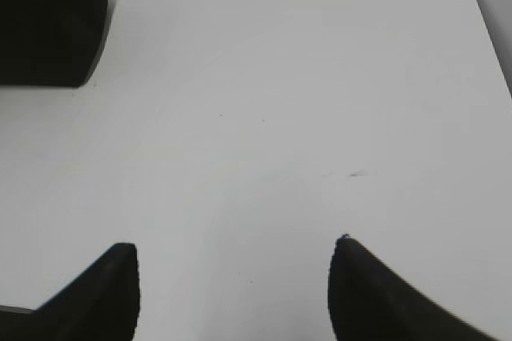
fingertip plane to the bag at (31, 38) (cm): 32.2
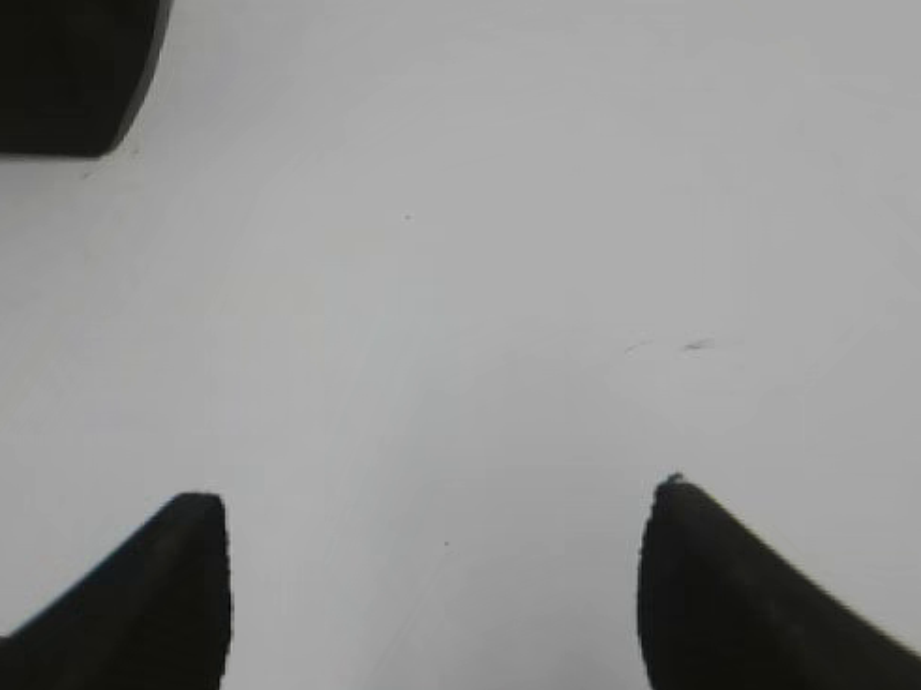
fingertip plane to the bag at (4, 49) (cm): 32.3
